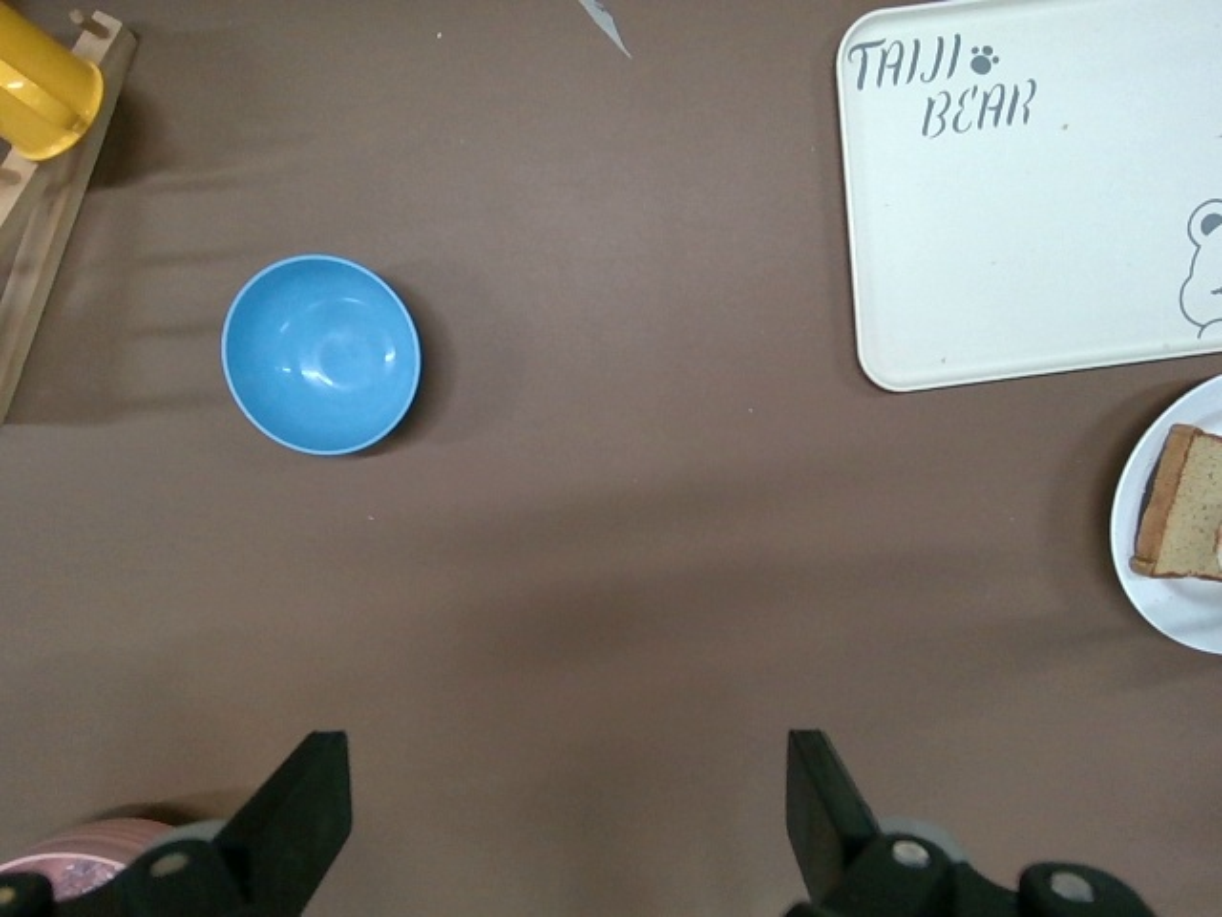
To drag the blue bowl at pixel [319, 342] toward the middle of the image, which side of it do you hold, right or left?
right
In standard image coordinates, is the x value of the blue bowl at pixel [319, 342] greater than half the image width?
no
